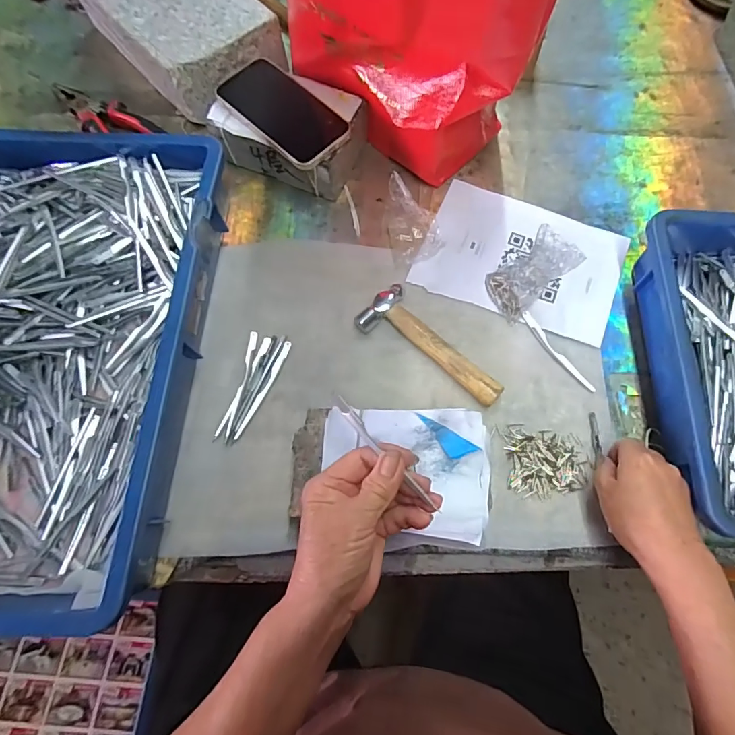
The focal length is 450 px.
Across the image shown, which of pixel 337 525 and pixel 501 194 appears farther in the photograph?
pixel 501 194

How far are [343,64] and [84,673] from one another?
2.529 ft

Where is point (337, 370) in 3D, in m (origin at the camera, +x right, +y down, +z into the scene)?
(-0.027, 0.002, 0.450)

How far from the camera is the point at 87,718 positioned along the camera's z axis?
23.22 inches

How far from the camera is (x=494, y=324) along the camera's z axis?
45.2cm

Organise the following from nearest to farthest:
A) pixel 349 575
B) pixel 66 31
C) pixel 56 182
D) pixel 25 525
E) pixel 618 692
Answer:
pixel 349 575 → pixel 25 525 → pixel 56 182 → pixel 66 31 → pixel 618 692

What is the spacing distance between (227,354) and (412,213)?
241 millimetres

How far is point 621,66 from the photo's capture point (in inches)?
21.36

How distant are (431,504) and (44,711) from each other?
602mm

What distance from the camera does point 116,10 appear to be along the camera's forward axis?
0.50 metres

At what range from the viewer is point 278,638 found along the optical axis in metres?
0.27

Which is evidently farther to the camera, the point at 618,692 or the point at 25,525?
the point at 618,692

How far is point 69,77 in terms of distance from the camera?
0.57m

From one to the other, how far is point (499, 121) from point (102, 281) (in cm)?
47.4

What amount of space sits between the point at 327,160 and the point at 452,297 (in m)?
0.19

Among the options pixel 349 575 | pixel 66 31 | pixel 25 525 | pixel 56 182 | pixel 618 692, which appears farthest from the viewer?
pixel 618 692

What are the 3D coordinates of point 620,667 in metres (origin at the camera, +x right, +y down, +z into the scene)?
(0.454, 0.531, 0.796)

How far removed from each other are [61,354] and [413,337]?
32.8cm

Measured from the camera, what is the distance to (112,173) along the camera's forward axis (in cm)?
45.9

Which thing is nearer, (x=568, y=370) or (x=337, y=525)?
(x=337, y=525)

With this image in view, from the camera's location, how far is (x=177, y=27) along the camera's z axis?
1.593ft

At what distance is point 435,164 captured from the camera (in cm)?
47.4

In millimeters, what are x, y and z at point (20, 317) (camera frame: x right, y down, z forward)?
(-312, -48, 440)
